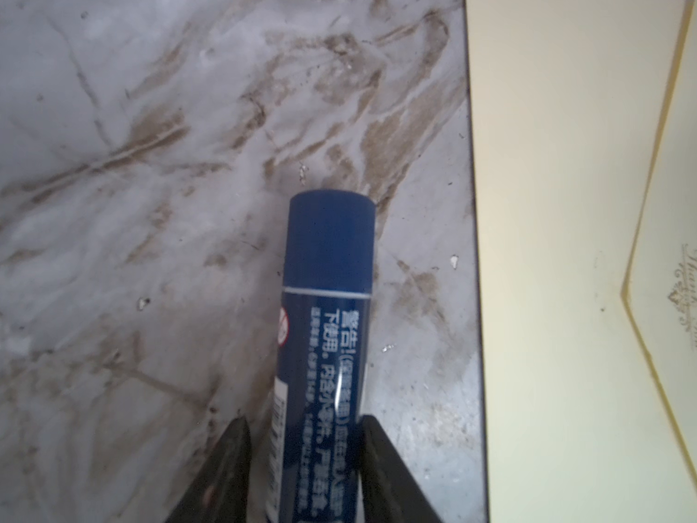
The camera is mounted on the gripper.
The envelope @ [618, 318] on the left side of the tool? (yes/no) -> no
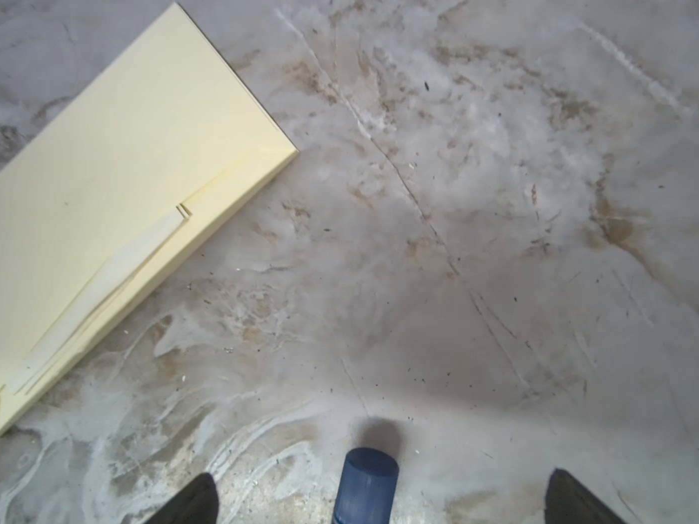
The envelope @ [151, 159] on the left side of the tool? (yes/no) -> yes
